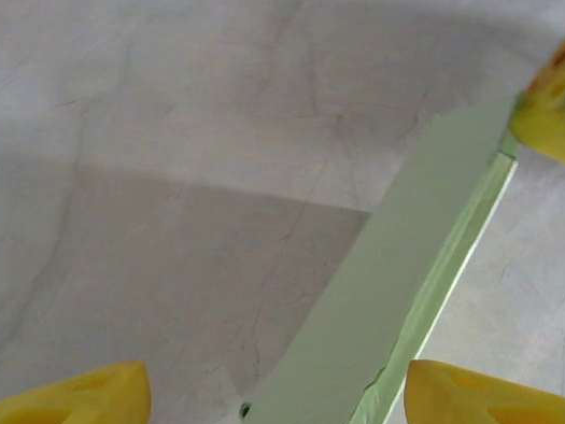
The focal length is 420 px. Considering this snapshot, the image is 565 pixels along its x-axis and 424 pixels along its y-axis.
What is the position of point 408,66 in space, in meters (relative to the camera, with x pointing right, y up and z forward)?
(0.095, 0.110, 0.323)

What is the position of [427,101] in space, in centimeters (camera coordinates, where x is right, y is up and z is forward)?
(10.6, 8.0, 31.2)

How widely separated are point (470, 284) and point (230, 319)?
0.15 meters

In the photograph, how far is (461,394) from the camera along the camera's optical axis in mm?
72

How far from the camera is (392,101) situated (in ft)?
1.02

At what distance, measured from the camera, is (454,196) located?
160mm

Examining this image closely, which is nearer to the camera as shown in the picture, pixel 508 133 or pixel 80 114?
pixel 508 133

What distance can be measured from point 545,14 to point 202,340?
14.05 inches

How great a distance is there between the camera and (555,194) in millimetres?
287

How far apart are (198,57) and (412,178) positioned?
21.6cm

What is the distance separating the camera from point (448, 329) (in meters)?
0.26

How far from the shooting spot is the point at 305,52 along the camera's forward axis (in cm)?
32.8

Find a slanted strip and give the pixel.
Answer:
[397,287]

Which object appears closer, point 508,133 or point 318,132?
point 508,133

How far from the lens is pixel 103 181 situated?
291mm

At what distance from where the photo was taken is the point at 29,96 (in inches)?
12.43

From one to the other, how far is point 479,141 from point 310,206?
0.434 ft

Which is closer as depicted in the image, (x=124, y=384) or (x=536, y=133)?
(x=124, y=384)
